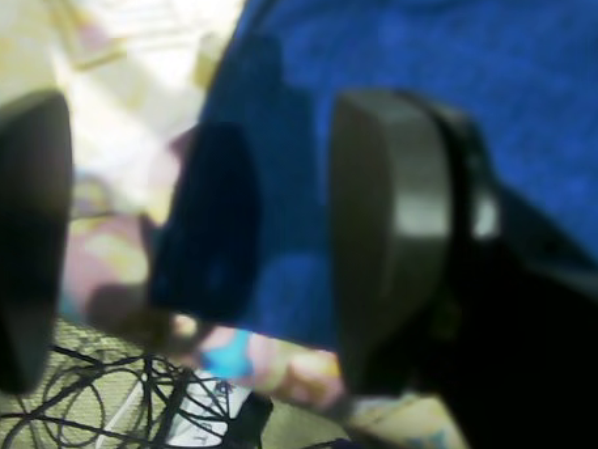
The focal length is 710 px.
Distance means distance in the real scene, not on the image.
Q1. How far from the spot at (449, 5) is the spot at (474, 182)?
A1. 3.9 inches.

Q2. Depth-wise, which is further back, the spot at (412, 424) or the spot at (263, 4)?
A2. The spot at (412, 424).

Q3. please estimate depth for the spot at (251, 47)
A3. 6.3 inches.

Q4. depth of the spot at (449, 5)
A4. 6.8 inches.

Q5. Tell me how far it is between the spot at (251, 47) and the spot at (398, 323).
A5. 3.6 inches.

